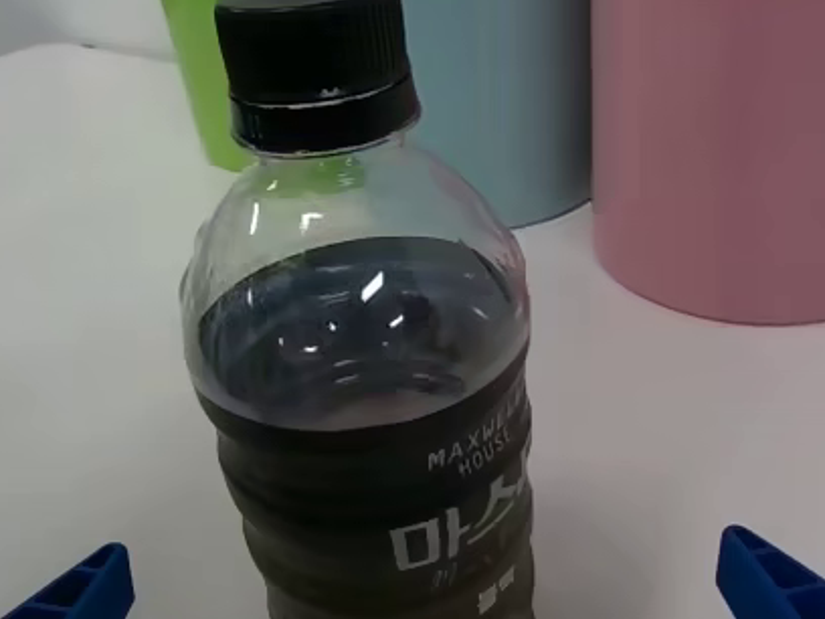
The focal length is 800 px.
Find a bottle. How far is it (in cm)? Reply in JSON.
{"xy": [358, 352], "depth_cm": 13.4}
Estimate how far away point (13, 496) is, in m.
0.300
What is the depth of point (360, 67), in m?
0.122
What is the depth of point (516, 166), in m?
0.406
